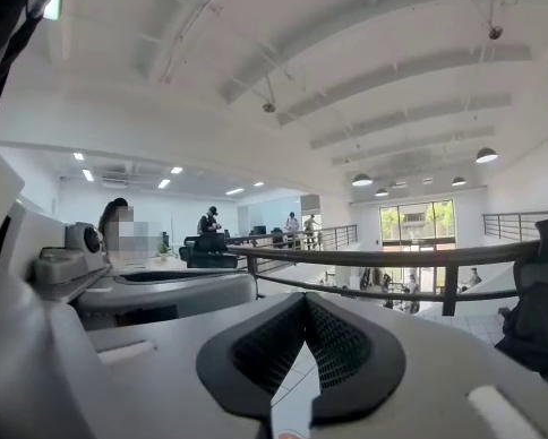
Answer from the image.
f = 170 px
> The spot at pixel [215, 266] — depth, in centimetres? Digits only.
150
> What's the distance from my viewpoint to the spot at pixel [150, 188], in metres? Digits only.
5.63
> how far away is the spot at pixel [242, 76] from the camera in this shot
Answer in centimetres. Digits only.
232
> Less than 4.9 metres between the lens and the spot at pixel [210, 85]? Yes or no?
Yes.
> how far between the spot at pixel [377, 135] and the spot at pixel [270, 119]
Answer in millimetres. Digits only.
2909
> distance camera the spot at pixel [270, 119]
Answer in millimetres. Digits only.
3535
